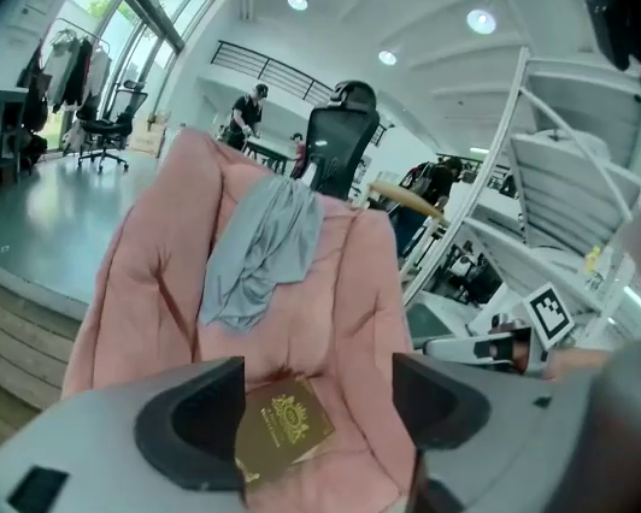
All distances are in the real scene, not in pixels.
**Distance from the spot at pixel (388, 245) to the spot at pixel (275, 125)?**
Around 679.1cm, point to point.

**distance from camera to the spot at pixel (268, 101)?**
Looks like 453.4cm.

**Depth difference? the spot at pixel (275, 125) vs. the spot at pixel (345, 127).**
Close to 450.2cm.

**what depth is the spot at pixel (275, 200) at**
Estimated at 38.8cm.

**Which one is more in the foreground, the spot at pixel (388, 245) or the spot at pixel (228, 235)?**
It looks like the spot at pixel (228, 235) is nearer.

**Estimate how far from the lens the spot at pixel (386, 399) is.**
About 32.6cm from the camera.

